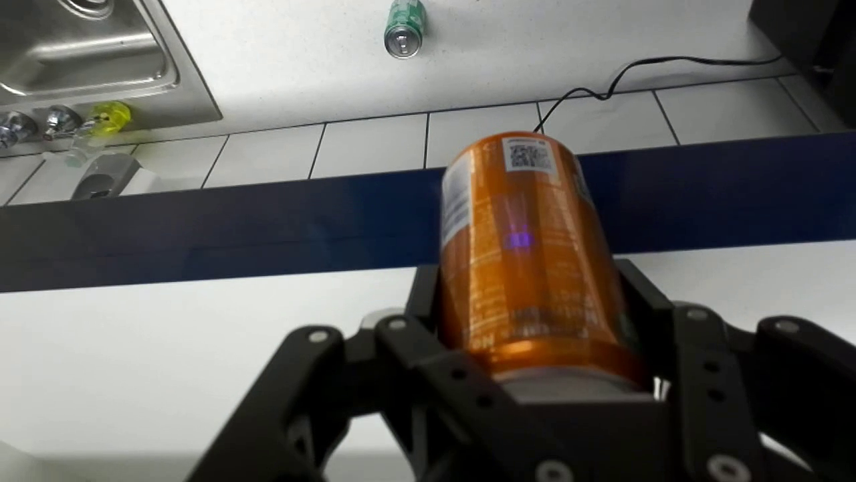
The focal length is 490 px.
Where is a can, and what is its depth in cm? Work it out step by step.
Location: (405, 22)
Endpoints: (386, 25), (423, 31)
Apparent size = √((423 − 386)² + (31 − 25)²) = 37 px
Physical size ≈ 5.5 cm
Distance = focal length × physical size ÷ apparent size = 490 × 5.5 ÷ 37 = 72.8 cm
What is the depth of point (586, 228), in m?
0.150
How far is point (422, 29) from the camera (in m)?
0.737
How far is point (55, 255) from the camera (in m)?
0.275
